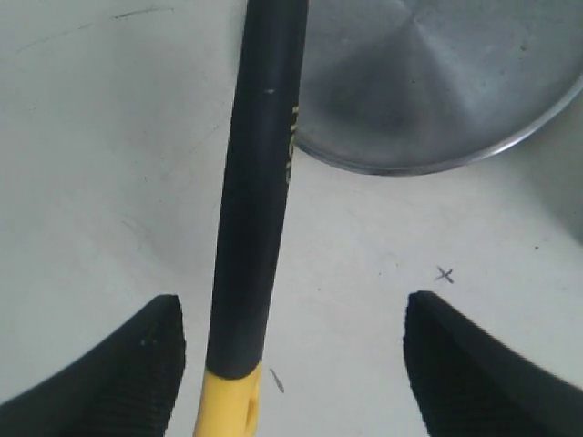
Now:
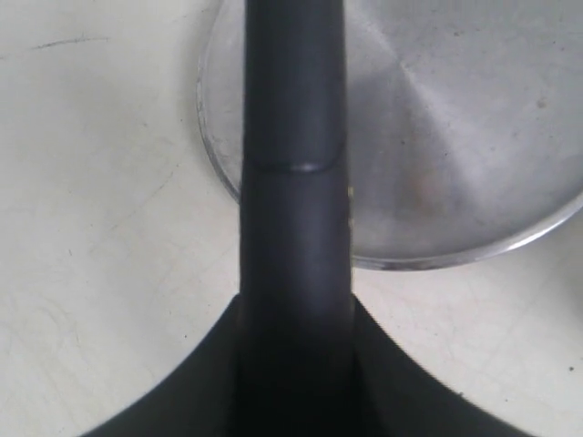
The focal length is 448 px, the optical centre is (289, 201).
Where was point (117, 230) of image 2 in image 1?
[183, 161]
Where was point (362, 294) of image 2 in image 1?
[377, 199]
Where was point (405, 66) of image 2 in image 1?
[417, 21]
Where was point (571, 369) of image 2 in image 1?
[536, 248]
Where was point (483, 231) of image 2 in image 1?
[471, 144]
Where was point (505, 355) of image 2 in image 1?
[485, 238]
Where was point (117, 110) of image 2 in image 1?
[181, 66]
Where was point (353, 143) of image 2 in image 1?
[374, 84]
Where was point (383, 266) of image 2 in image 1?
[393, 172]
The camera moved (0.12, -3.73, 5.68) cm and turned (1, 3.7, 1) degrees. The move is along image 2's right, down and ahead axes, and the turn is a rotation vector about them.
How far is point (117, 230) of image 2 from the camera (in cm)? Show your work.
Match in image 1: (183, 161)
Lens distortion: small
With the camera's turn undone = (183, 161) rotated by (-1, -3.7, -1) degrees = (151, 170)
Disparity in y = 170 − 230 = -60 px
Pixels from centre = 170 − 201 = -31 px
Depth = (focal length × move down − pixels from centre × move ahead) ÷ disparity = (448 × (-3.73) − (-31) × 5.68) ÷ (-60) = (-1671.04 − (-176.08)) ÷ (-60) = -1494.96 ÷ (-60) = 24.9 cm
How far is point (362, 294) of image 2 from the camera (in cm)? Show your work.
Match in image 1: (377, 199)
Lens distortion: small
With the camera's turn undone = (377, 199) rotated by (-1, -3.7, -1) degrees = (347, 206)
Disparity in y = 206 − 294 = -88 px
Pixels from centre = 206 − 201 = 5 px
Depth = (focal length × move down − pixels from centre × move ahead) ÷ disparity = (448 × (-3.73) − 5 × 5.68) ÷ (-88) = (-1671.04 − 28.4) ÷ (-88) = -1699.44 ÷ (-88) = 19.3 cm
